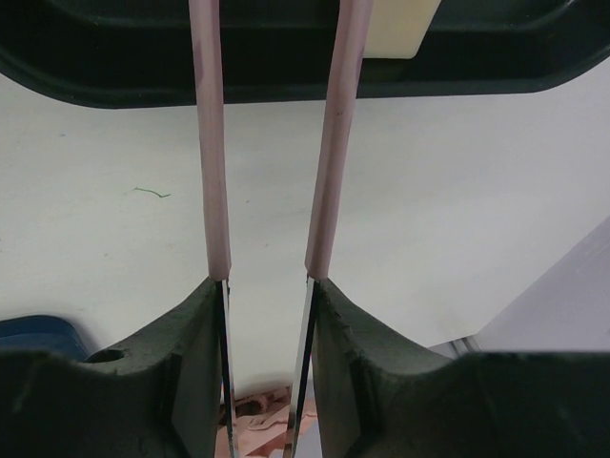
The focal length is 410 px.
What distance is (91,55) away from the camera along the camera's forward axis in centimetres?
11.9

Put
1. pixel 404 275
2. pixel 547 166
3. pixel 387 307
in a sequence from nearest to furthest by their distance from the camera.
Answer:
pixel 547 166
pixel 404 275
pixel 387 307

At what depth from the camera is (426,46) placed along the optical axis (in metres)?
0.165

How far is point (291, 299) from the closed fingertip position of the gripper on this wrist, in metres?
0.174

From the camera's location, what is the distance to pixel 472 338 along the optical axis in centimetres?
61.7

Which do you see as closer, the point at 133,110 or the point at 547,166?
the point at 133,110

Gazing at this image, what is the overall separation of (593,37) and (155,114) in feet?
0.594

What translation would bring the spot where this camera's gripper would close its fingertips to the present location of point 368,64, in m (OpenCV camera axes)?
(0.037, -0.077, 0.003)

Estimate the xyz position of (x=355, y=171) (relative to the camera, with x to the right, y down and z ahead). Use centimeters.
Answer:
(2.6, -3.1, 22.5)

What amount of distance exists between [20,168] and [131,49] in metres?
0.071

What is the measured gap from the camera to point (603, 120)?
0.879ft

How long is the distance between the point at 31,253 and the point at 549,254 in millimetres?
446

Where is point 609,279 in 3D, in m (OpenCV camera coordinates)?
(0.306, 0.051, 0.439)

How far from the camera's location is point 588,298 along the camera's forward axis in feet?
1.520

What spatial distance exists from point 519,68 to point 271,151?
110 mm

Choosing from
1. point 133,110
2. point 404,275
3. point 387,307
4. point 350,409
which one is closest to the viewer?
point 350,409

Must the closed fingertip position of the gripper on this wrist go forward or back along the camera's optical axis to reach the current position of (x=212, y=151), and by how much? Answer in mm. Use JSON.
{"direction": "back", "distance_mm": 34}

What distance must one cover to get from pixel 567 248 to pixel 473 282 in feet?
0.332

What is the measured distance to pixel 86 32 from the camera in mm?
120

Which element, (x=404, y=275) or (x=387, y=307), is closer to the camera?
(x=404, y=275)

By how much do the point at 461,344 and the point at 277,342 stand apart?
1.121ft

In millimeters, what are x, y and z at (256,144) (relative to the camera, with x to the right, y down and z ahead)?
(-22, -38, 186)

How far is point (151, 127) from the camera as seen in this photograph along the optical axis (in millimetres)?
159

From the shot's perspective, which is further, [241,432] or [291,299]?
[241,432]

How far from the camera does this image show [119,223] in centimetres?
19.4

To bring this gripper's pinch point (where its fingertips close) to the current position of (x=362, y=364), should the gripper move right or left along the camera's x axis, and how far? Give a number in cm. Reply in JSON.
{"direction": "right", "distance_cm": 2.3}

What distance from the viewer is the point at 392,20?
0.141 m
